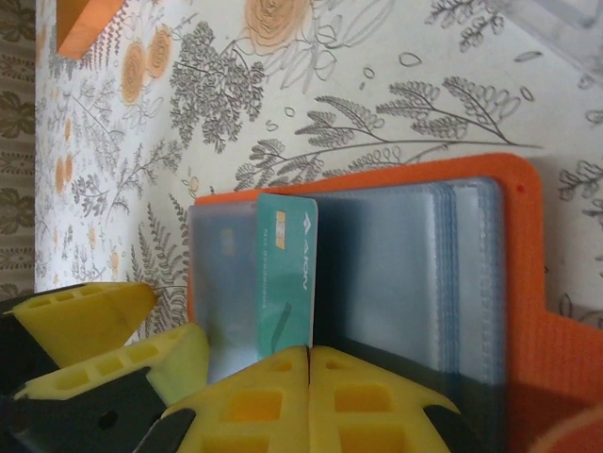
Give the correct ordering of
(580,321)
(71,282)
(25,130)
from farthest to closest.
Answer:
(25,130), (71,282), (580,321)

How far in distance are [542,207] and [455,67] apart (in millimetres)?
41

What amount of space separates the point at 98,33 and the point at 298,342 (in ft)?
1.015

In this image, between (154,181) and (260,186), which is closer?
(260,186)

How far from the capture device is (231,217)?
0.466 ft

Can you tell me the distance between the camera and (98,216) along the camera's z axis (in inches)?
11.51

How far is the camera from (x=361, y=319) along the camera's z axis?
0.097m

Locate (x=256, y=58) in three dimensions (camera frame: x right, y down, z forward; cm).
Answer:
(-1.9, -6.7, 14.6)

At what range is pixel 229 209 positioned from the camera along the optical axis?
14.3 cm

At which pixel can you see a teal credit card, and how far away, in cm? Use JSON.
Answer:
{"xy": [287, 269], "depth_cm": 10.4}

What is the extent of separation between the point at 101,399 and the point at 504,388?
0.112 meters

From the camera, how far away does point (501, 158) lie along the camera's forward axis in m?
0.076

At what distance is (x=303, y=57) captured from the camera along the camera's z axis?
0.417ft

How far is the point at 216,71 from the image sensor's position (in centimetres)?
16.8

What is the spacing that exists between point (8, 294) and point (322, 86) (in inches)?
24.69

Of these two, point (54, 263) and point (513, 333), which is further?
point (54, 263)

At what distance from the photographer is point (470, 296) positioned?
0.075m

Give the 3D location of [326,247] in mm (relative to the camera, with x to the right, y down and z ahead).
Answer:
(6, 6, 106)
